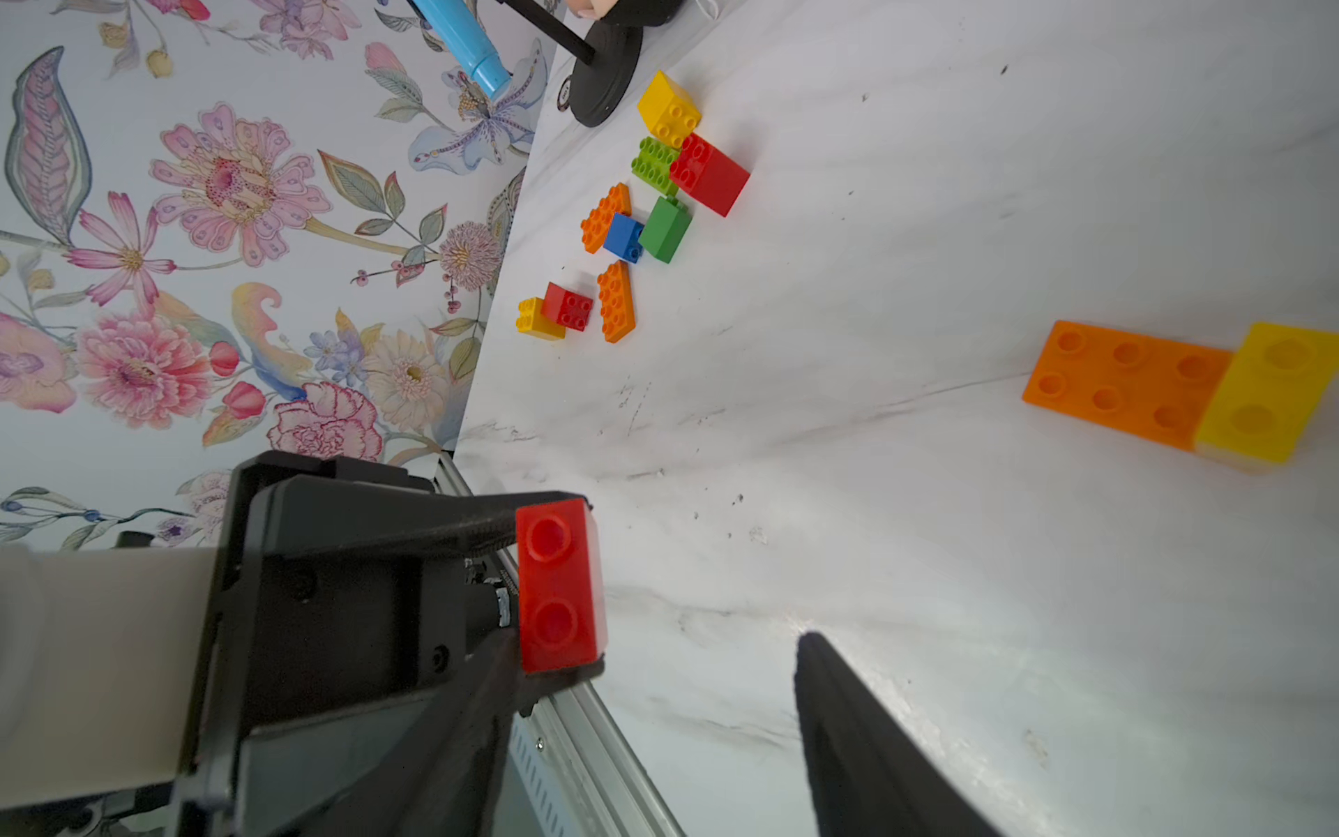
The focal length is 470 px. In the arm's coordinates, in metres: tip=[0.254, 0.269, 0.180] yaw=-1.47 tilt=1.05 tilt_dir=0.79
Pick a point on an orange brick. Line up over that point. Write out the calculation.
Orange brick: pixel (1127, 381)
Where the gripper would land: (944, 602)
Error right in the picture ≈ 0.072 m
Error up in the picture ≈ 0.074 m
Picture right, in the arm's axes = (cos(yaw), sin(yaw)) = (cos(-1.47), sin(-1.47)) = (0.101, -0.995)
Picture up, in the arm's axes = (-sin(yaw), cos(yaw)) = (0.995, 0.101)
Move = error right × picture right + error up × picture up = 0.072 × (0.101, -0.995) + 0.074 × (0.995, 0.101) = (0.081, -0.064) m
Target = tip + move = (0.254, 0.269) + (0.081, -0.064) = (0.335, 0.205) m
Length of the move = √(0.081² + (-0.064)²) = 0.103 m
Already lined up (within 0.02 m)? 0.103 ≥ 0.02, so no
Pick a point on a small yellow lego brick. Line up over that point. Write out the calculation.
Small yellow lego brick: pixel (667, 109)
Where the gripper would land: (944, 602)
Error right in the picture ≈ -0.129 m
Error up in the picture ≈ 0.313 m
Picture right, in the arm's axes = (cos(yaw), sin(yaw)) = (cos(-1.47), sin(-1.47)) = (0.101, -0.995)
Picture up, in the arm's axes = (-sin(yaw), cos(yaw)) = (0.995, 0.101)
Move = error right × picture right + error up × picture up = -0.129 × (0.101, -0.995) + 0.313 × (0.995, 0.101) = (0.298, 0.160) m
Target = tip + move = (0.254, 0.269) + (0.298, 0.160) = (0.552, 0.429) m
Length of the move = √(0.298² + 0.160²) = 0.338 m
Already lined up (within 0.02 m)? 0.338 ≥ 0.02, so no
